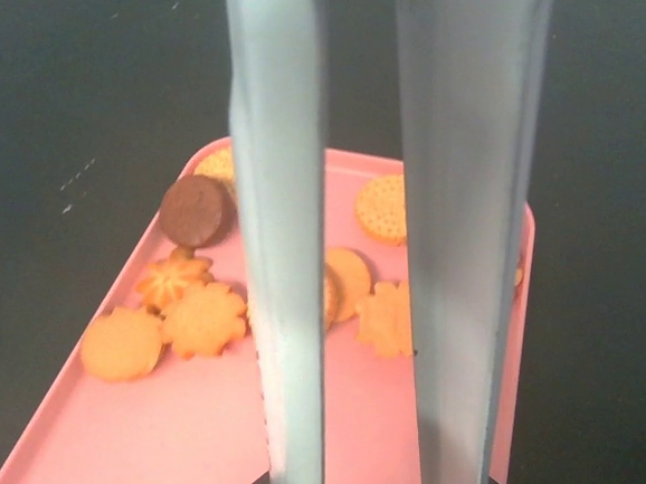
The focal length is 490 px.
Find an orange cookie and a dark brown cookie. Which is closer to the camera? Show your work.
Orange cookie: at (120, 349), depth ≈ 24.0 cm
Dark brown cookie: at (196, 212), depth ≈ 27.4 cm
Compare the depths: 24.0 < 27.4
Answer: orange cookie
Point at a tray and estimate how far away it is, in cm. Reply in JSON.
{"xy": [163, 434], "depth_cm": 23.2}
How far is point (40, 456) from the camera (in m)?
0.229
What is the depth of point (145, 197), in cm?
31.6
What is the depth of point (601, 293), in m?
0.261
